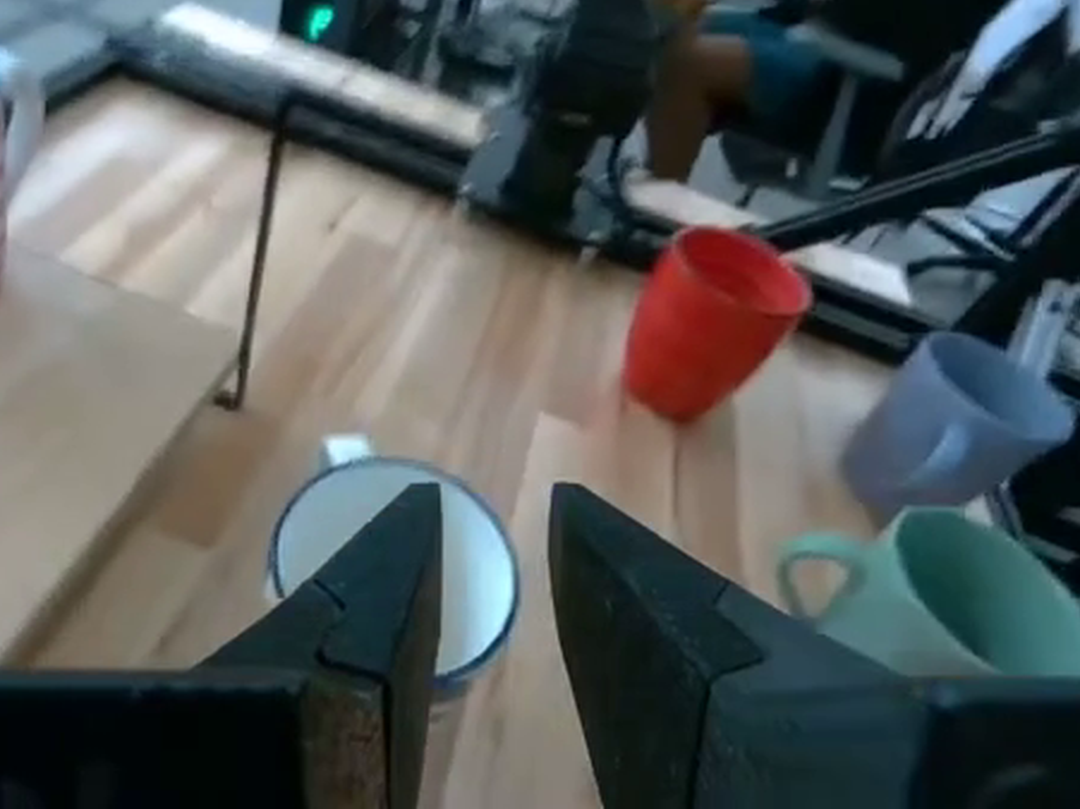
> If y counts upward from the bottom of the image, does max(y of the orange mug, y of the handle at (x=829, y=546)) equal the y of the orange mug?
yes
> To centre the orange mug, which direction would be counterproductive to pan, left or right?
left
